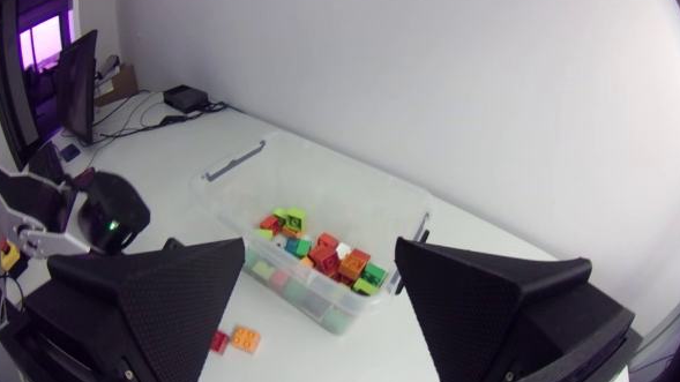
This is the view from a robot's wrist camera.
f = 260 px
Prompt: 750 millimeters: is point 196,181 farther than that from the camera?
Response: No.

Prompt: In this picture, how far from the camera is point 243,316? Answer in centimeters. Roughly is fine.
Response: 35 centimeters.

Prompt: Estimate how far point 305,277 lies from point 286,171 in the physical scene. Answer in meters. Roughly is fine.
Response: 0.25 meters.

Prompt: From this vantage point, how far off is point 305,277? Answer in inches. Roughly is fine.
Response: 9 inches.

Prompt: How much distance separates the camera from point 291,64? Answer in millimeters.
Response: 674 millimeters.

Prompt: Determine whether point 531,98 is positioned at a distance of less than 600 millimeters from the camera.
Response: Yes.

